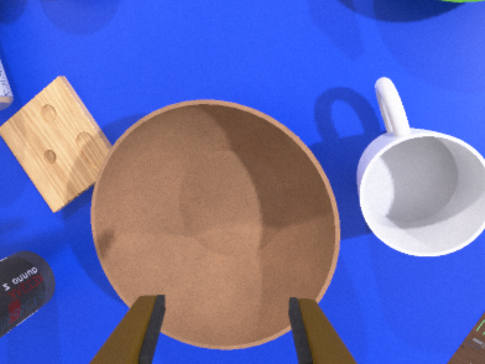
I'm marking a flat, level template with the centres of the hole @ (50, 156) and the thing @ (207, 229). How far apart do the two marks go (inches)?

6.8

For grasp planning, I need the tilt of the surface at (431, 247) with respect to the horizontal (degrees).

88

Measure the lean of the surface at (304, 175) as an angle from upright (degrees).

34

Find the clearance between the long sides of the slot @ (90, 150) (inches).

0.7

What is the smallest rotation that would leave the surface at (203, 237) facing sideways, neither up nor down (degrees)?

89

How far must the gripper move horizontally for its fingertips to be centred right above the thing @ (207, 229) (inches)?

2.2

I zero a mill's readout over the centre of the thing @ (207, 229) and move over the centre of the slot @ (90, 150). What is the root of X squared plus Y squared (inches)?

5.3

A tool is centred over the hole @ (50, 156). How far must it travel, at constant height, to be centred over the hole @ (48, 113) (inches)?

1.5

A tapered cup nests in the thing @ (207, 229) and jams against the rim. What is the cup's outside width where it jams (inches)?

6.7

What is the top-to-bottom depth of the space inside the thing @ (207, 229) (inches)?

2.7

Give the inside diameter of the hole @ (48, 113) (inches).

0.6

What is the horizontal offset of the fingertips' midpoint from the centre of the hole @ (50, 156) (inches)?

8.6

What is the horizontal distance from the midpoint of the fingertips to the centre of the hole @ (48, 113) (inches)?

8.7

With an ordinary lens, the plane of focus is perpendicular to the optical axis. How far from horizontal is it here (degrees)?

17

